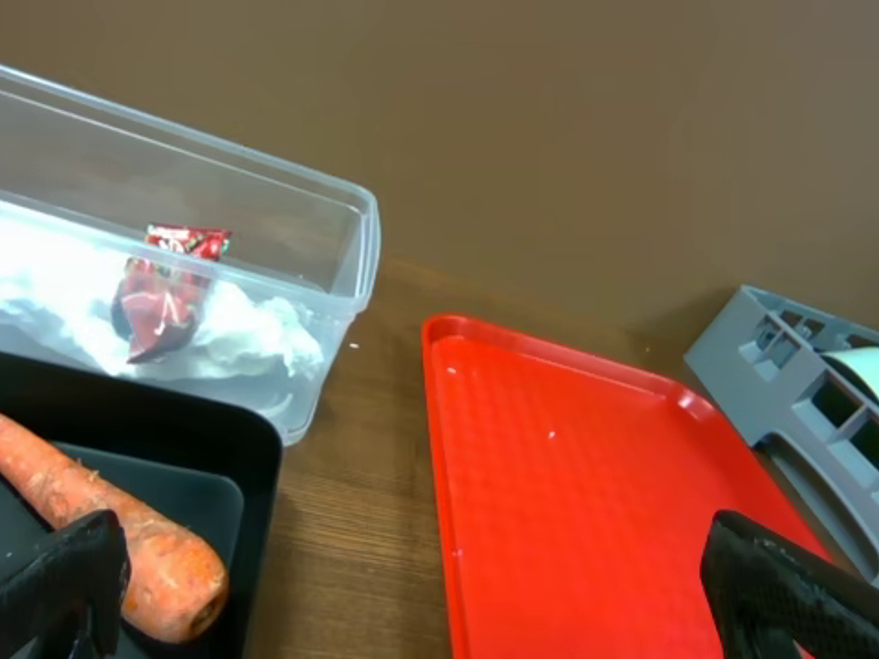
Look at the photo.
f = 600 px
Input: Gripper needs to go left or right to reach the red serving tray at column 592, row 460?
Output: right
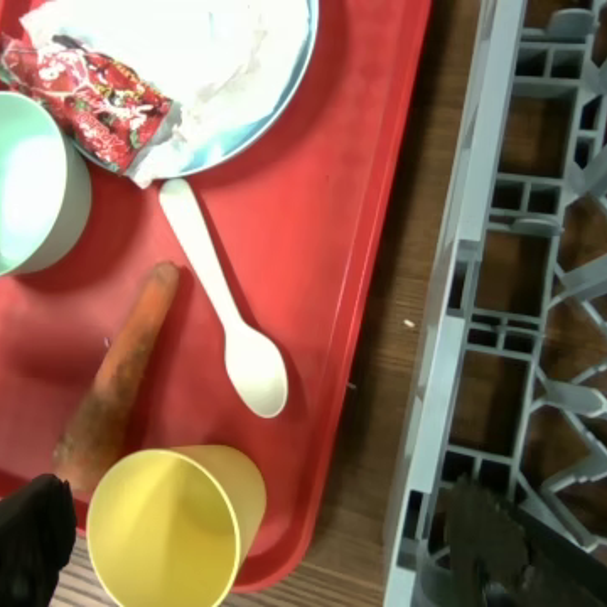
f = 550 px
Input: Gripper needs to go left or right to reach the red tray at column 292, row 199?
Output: right
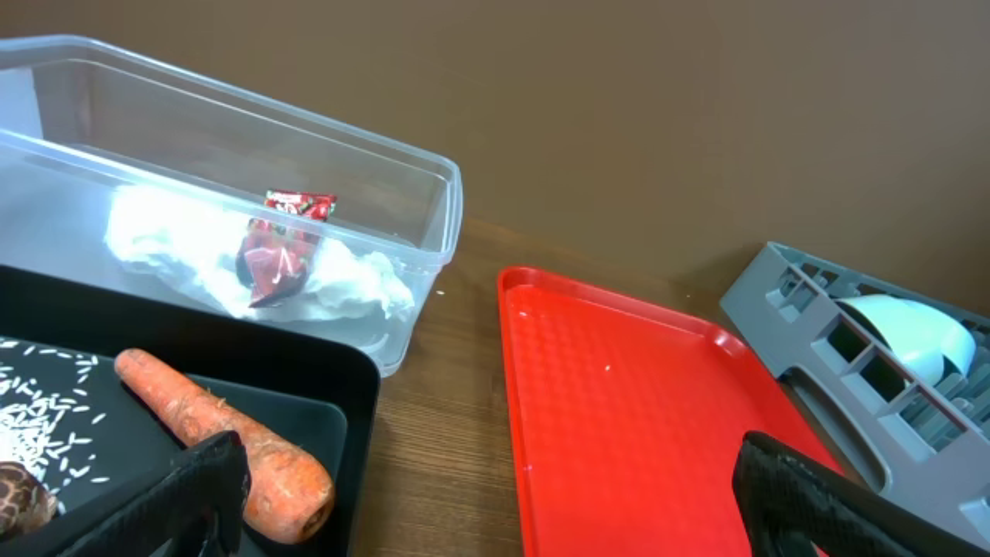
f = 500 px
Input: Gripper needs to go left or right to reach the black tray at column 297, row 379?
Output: left
